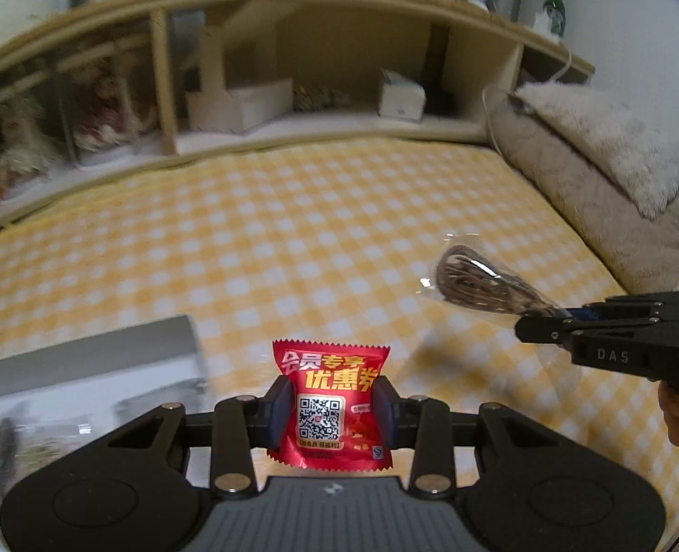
the point at 390,484 camera depth:
0.058 m
excess range of the point at 103,404 relative to the point at 563,530:
0.183 m
which farther the point at 182,232 vs the point at 391,98:
the point at 391,98
the point at 539,134 depth (from camera):
0.565 m
estimated depth of the point at 77,399:
0.214 m
estimated 3D distance, the point at 390,484 to the point at 182,232:
0.388 m
